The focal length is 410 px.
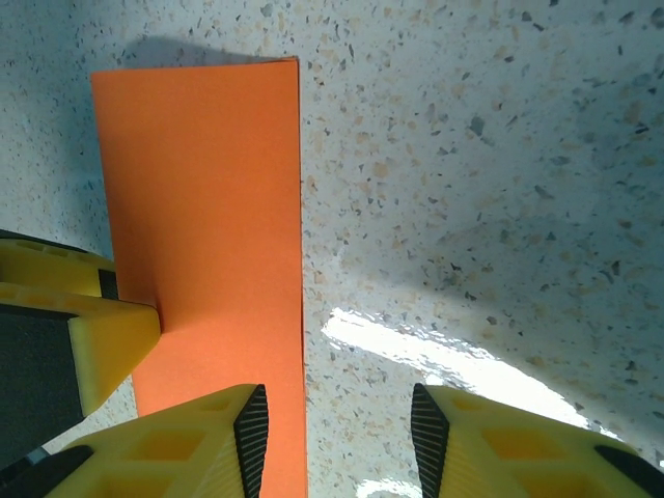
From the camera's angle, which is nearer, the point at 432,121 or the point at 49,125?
the point at 432,121

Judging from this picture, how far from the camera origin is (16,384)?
0.118 meters

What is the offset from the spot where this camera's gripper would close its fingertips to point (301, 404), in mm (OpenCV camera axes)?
(-13, 21, 57)

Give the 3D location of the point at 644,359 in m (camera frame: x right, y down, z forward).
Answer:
(0.066, 0.022, 0.085)

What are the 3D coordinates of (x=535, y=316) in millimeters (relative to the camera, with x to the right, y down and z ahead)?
(48, 15, 96)

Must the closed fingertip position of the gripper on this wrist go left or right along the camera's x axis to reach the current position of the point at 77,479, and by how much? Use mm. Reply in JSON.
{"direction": "left", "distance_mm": 36}

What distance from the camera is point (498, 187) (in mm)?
94

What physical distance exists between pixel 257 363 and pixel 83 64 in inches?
6.08

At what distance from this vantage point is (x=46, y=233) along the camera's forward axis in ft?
0.817

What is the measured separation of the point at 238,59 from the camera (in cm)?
12.9

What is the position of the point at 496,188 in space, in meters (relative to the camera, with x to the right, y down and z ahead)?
(0.038, -0.015, 0.094)

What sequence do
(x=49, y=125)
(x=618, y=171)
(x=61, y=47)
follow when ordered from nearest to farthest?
(x=618, y=171) → (x=61, y=47) → (x=49, y=125)

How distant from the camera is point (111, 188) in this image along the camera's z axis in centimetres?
15.5

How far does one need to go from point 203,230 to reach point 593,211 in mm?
120

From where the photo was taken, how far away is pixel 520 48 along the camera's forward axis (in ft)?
0.277

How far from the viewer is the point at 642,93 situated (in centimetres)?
7.5

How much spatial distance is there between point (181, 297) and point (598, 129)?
14.4 cm

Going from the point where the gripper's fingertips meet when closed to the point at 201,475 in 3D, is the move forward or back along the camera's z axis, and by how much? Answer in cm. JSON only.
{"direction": "back", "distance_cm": 3.8}

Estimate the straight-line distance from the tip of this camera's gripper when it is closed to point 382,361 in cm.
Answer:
3.4

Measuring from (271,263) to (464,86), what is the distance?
3.15 inches

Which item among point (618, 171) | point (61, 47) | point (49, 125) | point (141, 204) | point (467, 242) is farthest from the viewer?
point (49, 125)

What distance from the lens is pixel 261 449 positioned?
89mm

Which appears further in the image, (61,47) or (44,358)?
(61,47)

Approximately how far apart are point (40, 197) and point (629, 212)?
0.285 meters

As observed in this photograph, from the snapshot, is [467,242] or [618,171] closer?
[618,171]

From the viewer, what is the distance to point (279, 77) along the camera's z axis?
12.0 cm

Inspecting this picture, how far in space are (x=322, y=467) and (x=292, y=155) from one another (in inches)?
4.51
